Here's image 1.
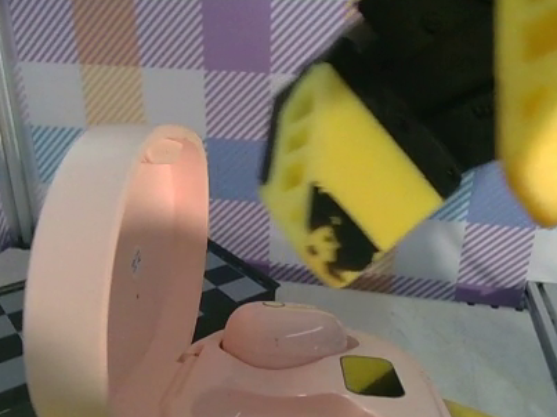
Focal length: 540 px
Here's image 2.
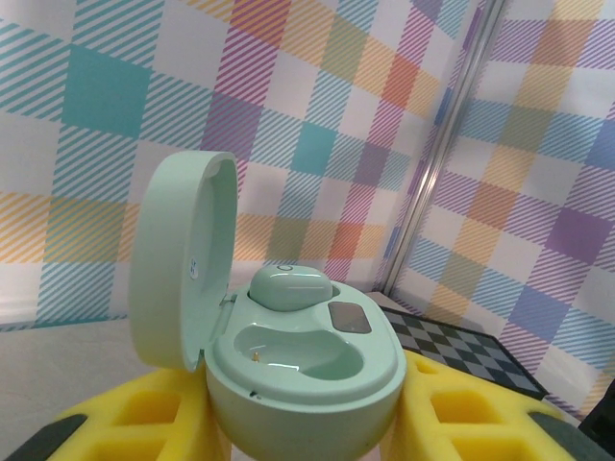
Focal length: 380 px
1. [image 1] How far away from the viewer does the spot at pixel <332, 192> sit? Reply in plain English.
It's about 13.7 centimetres away.
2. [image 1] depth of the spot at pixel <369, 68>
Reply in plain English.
Its depth is about 16.6 centimetres.
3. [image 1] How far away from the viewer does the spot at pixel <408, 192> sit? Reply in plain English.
Close to 15.8 centimetres.
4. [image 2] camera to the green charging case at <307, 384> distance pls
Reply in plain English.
Depth: 6.0 centimetres.
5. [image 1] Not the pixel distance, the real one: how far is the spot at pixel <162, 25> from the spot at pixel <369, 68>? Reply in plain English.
The distance is about 59.2 centimetres.
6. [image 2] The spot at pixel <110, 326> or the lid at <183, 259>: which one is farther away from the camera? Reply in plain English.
The farther one is the spot at pixel <110, 326>.
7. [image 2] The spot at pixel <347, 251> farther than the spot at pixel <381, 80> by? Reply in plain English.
My estimate is 14.0 centimetres.
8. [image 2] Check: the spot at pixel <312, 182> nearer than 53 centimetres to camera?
no
